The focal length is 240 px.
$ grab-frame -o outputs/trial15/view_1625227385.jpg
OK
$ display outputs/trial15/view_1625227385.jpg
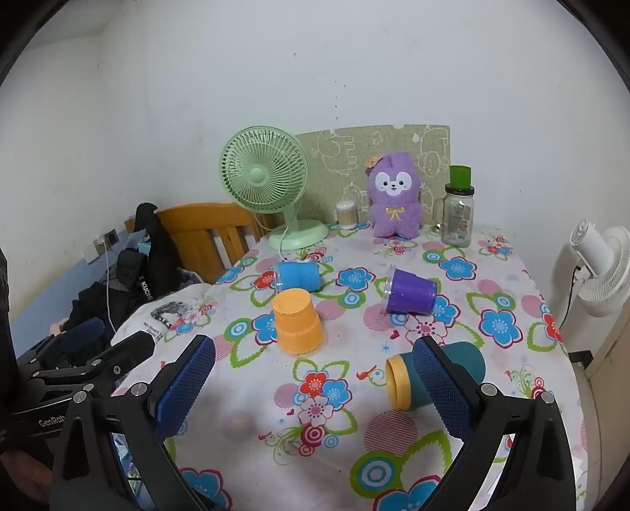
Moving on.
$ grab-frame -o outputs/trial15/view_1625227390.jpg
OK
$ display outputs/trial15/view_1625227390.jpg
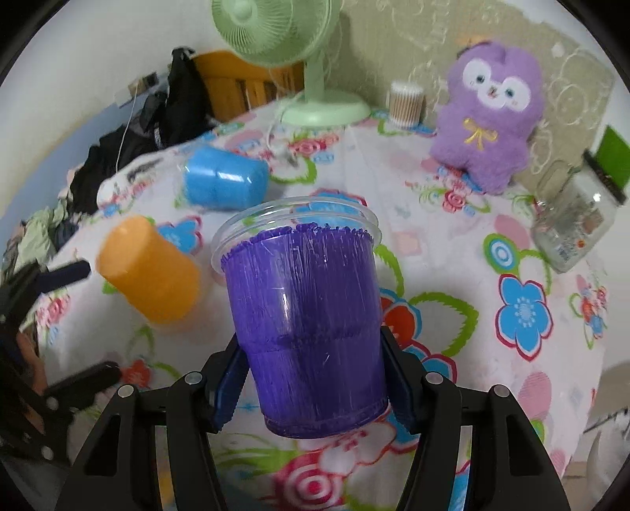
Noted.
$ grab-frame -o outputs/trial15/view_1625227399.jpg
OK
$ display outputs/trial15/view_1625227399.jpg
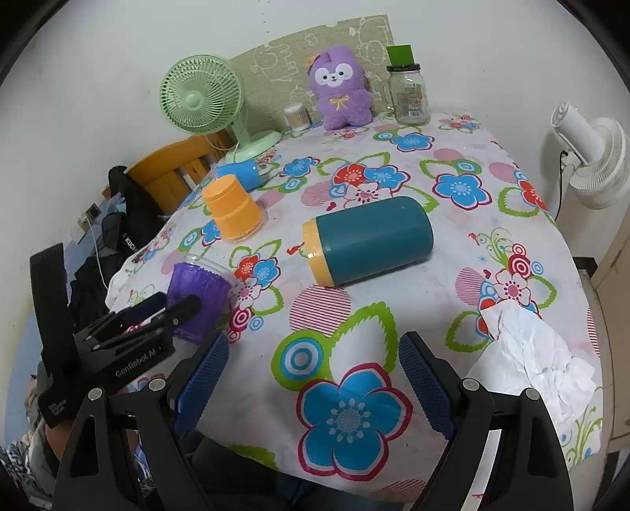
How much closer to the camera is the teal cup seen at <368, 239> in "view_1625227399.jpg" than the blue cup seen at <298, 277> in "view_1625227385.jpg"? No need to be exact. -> 23 centimeters
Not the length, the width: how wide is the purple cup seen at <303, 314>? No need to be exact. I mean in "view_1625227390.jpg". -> Approximately 6 centimeters
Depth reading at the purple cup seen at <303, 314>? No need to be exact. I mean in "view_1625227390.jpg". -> Approximately 7 centimeters
